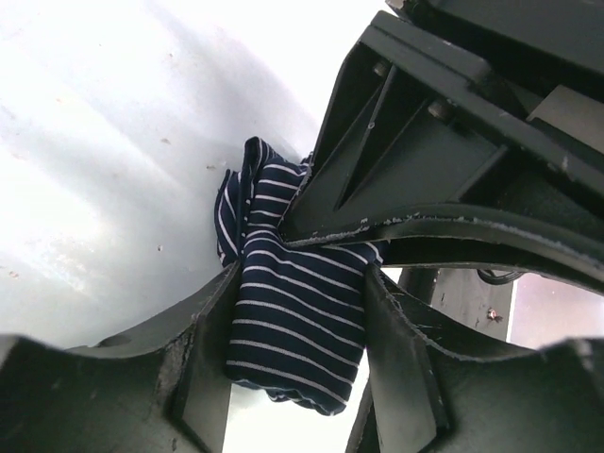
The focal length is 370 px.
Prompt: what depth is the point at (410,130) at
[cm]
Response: 10.8 cm

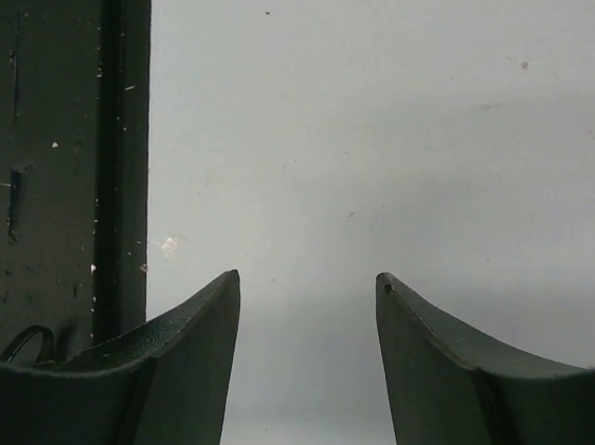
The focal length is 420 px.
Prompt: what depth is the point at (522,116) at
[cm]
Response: 25.5 cm

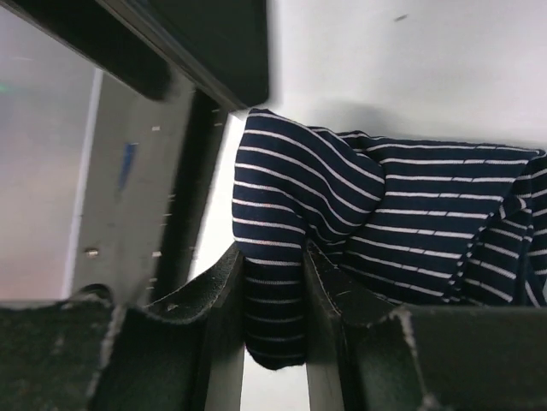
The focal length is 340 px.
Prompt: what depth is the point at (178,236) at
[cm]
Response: 24.4 cm

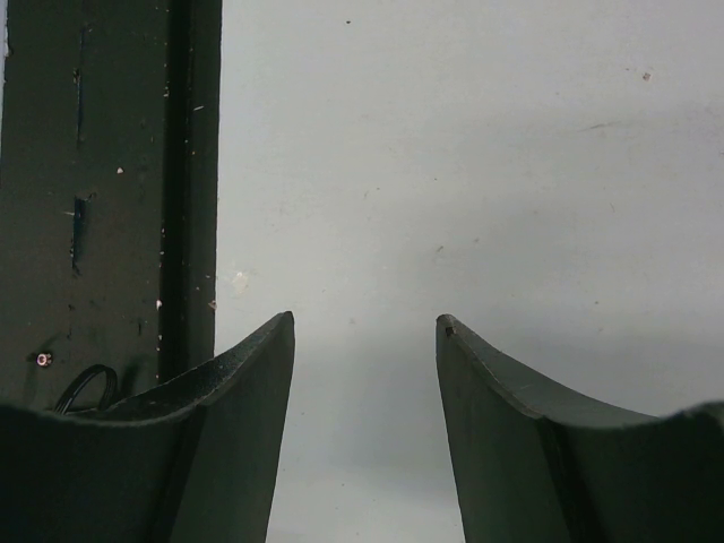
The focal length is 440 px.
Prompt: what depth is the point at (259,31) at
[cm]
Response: 27.6 cm

